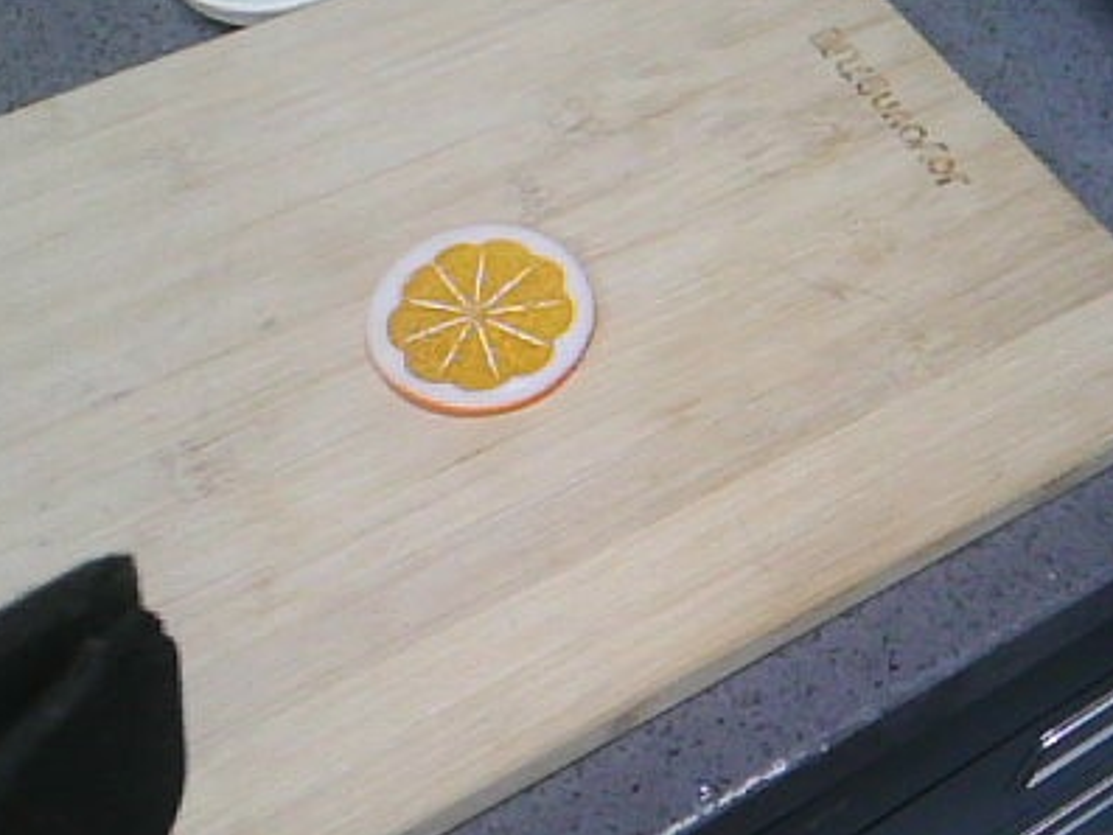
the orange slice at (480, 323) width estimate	5.6 cm
